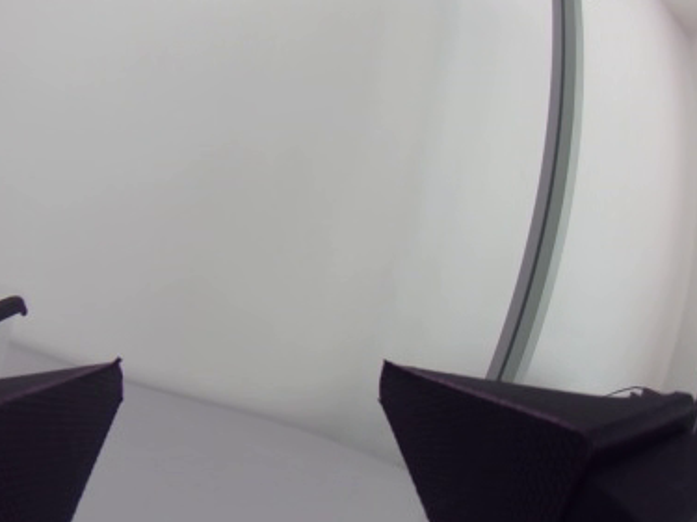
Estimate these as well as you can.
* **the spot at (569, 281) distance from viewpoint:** 93.2 cm
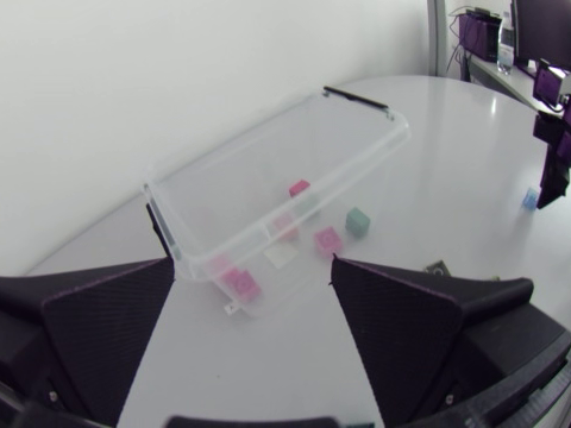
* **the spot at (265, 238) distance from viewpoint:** 20.5 cm
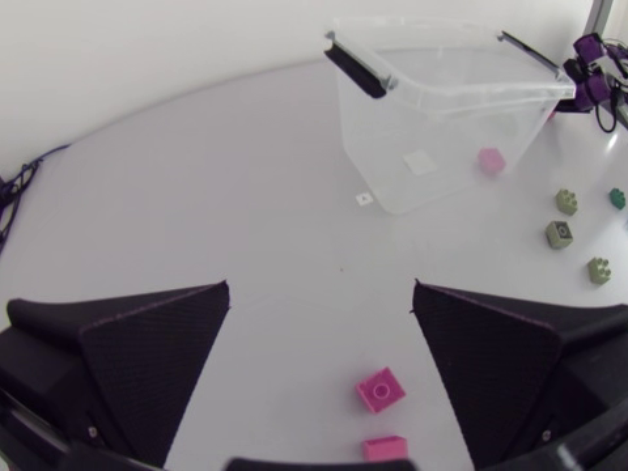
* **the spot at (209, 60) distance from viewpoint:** 47.4 cm
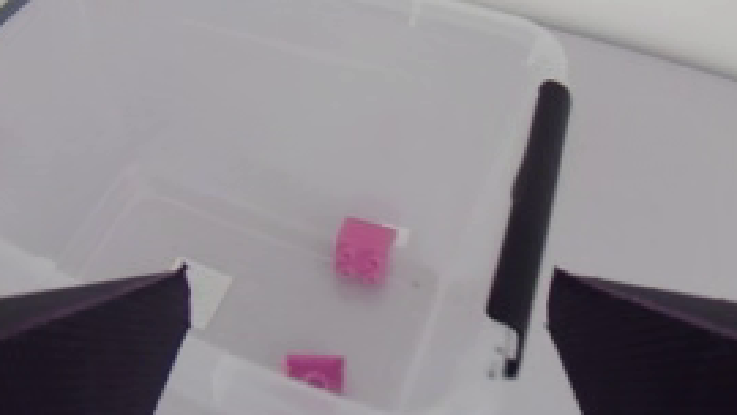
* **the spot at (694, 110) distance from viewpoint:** 48.6 cm
